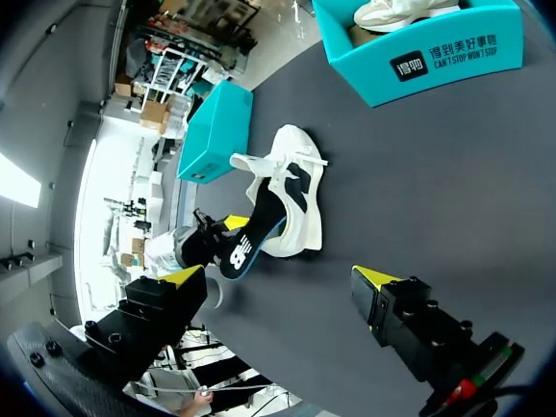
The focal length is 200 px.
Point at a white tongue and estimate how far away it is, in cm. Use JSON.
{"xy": [262, 166], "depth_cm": 34.3}
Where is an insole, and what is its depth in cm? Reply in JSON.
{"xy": [268, 216], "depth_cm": 34.7}
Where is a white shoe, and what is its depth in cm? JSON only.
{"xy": [294, 165], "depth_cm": 38.6}
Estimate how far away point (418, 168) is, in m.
0.26
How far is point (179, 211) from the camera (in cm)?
128.2
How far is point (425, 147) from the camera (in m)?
0.25
